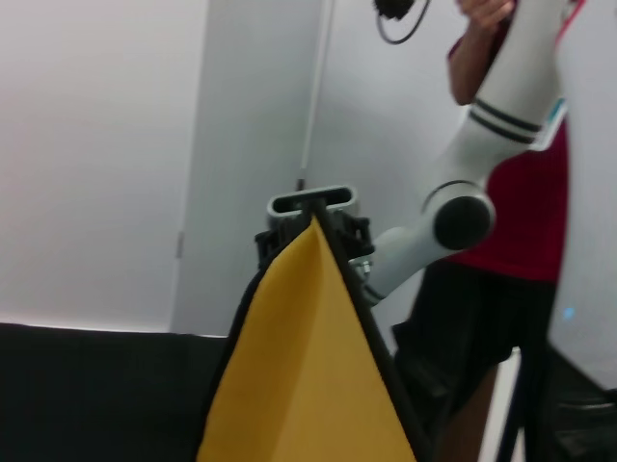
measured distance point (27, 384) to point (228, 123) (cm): 45.7
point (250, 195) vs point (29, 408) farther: point (250, 195)
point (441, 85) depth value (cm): 101.4
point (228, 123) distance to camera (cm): 90.8
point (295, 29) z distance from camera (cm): 91.3
